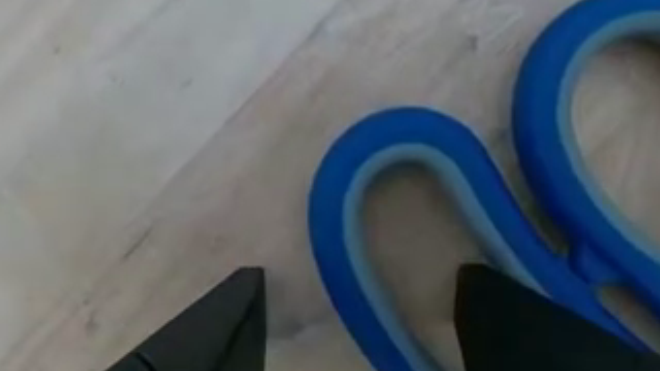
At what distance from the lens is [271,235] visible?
0.362 feet

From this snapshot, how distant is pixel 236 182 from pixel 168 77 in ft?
0.067

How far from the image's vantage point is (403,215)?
110mm

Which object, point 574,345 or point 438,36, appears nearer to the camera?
point 574,345

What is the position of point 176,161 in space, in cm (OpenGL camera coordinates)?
(-2.5, 0.4, -10.9)

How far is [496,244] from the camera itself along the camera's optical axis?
0.104m

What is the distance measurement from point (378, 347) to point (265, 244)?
25 millimetres

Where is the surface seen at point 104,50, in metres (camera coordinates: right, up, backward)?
(-0.037, 0.022, -0.107)

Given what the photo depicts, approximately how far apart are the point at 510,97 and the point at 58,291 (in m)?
0.081

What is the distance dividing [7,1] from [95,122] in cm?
2.5

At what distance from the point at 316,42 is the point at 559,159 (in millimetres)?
42

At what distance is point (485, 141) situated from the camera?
4.32 inches

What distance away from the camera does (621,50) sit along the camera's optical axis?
0.109 metres

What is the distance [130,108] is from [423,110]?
0.047 m

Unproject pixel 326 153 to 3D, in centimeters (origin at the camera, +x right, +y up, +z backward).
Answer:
(-0.1, 0.5, -10.7)

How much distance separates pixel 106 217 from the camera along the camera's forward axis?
0.360ft

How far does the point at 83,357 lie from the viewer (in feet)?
0.366

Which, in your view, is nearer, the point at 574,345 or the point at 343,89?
the point at 574,345

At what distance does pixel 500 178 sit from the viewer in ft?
0.344

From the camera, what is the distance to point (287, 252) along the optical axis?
0.111 metres
